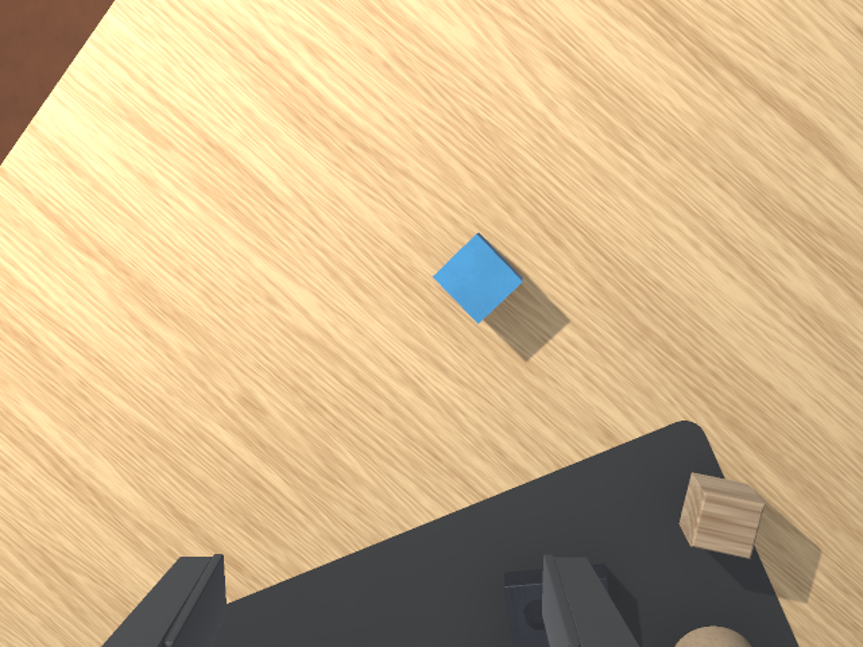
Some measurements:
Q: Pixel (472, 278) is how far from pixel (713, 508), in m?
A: 0.182 m.
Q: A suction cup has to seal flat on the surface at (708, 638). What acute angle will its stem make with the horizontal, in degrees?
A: 3°.
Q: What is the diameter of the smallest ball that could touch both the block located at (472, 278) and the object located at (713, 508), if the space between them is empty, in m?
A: 0.151 m.
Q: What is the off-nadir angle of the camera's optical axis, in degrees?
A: 11°.
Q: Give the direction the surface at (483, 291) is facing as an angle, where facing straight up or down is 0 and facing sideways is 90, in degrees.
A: 0°.
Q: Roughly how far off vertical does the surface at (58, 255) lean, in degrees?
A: 90°.
